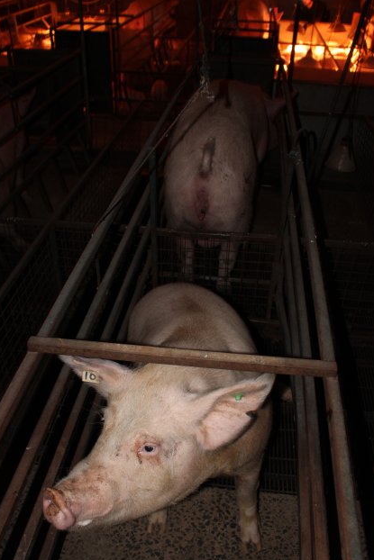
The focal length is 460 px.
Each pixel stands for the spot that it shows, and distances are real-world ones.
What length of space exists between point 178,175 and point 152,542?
274cm

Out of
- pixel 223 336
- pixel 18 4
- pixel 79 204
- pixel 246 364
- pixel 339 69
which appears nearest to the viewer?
pixel 246 364

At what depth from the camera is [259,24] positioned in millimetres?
11522

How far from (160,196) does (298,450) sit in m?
3.15

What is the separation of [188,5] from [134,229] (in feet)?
45.4

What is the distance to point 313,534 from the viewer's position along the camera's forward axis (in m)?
1.48

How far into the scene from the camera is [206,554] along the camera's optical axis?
100 inches

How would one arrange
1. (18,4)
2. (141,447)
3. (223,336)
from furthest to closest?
(18,4)
(223,336)
(141,447)

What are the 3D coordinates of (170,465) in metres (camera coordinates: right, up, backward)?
(-0.06, -0.68, -1.67)

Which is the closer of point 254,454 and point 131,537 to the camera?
point 254,454

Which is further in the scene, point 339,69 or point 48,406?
point 339,69

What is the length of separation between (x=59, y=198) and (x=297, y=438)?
522 centimetres

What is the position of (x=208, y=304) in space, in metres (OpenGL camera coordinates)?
(0.13, -0.14, -2.65)

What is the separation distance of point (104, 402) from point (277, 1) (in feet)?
46.0

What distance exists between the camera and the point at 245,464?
2180 mm

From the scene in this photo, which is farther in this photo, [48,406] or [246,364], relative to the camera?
[48,406]

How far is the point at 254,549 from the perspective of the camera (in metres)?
2.55

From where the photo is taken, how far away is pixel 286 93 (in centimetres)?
438

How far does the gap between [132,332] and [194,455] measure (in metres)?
1.21

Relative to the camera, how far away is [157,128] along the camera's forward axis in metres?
3.15

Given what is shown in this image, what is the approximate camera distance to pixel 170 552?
2.55m

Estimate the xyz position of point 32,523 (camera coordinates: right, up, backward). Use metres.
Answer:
(-0.59, -0.93, -1.73)

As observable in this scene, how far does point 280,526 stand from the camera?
8.76 feet
